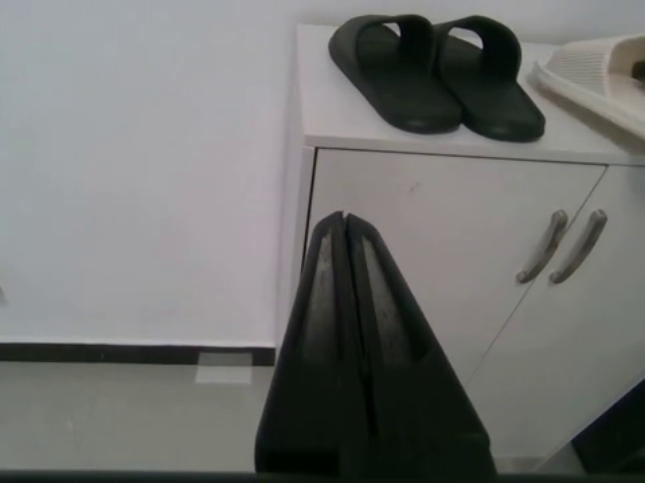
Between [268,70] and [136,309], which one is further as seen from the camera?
[136,309]

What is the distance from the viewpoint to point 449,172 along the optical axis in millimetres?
314

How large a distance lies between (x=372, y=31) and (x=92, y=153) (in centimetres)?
37.3

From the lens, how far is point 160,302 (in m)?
0.72

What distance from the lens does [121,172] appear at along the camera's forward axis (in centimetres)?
56.0

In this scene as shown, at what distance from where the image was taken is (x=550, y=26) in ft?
1.67

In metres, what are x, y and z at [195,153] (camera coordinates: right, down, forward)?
(-0.162, -0.112, 0.550)

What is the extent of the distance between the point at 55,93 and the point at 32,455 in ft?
1.92

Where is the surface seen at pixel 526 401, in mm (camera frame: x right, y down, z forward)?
(256, 203, 558)

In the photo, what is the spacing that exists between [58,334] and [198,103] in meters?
0.52

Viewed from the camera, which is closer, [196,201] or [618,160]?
[618,160]

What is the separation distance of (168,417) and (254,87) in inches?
23.25

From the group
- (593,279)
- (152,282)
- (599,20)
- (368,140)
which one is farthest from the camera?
(152,282)

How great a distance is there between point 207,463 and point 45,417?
0.29 metres

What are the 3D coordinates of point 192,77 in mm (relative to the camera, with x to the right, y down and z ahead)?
(-149, -188, 496)

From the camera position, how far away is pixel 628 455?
71.0 centimetres

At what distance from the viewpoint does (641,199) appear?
1.156 feet

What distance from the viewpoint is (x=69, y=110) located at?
1.655 feet

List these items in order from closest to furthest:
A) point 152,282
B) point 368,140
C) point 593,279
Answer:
point 368,140 < point 593,279 < point 152,282

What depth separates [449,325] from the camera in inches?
17.21

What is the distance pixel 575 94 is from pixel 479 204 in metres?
0.12

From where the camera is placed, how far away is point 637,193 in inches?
13.70

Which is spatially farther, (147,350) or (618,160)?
(147,350)
